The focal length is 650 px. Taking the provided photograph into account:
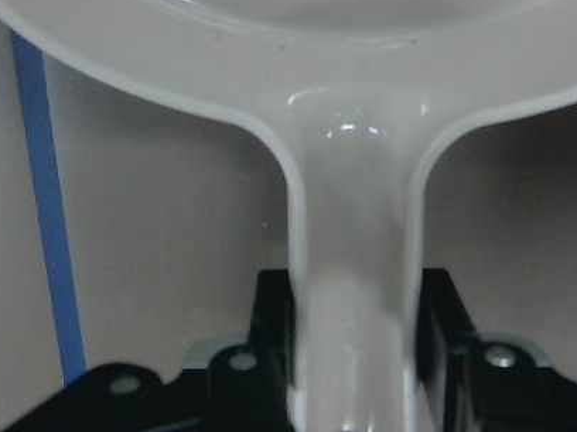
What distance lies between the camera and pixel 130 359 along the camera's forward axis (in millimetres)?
247

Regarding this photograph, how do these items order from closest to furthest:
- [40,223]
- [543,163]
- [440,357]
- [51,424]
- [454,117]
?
[51,424] → [440,357] → [454,117] → [543,163] → [40,223]

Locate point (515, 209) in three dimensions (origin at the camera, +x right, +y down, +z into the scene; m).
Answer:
(0.076, -0.002, 0.219)

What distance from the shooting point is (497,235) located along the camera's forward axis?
0.727 ft

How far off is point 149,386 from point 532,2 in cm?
13.6

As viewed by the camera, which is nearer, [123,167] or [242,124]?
[242,124]

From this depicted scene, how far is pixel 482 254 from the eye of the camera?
0.22 metres

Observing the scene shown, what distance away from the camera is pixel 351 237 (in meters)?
0.15

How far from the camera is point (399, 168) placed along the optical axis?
15.1 centimetres

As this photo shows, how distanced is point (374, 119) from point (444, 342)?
5.6 centimetres

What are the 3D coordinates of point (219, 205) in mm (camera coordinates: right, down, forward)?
(-24, -4, 226)

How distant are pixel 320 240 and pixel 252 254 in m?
0.08

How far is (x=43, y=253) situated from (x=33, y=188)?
2.4 cm

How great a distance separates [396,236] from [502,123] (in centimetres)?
8.4

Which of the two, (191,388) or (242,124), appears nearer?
(191,388)

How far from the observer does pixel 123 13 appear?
0.540 feet

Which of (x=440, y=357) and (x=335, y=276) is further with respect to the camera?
(x=335, y=276)

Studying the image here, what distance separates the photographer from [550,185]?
216 millimetres

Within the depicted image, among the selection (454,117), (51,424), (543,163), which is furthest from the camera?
(543,163)

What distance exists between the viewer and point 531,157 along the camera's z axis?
0.21 metres

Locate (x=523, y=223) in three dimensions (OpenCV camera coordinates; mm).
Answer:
(79, 3, 220)

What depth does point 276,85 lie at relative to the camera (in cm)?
15.8

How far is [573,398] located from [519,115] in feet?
0.21
